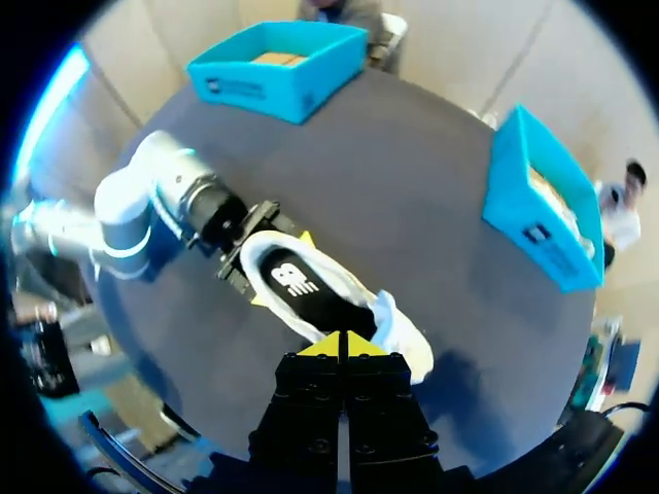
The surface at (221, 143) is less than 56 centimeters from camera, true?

yes

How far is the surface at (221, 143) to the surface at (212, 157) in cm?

approx. 4.0 centimeters

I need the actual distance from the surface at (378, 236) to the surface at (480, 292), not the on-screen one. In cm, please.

approx. 21.3 centimeters

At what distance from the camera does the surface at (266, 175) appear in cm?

approx. 35.4 centimeters

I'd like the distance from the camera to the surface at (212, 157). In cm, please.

approx. 36.0 centimeters

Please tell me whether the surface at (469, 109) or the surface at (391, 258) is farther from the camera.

the surface at (469, 109)

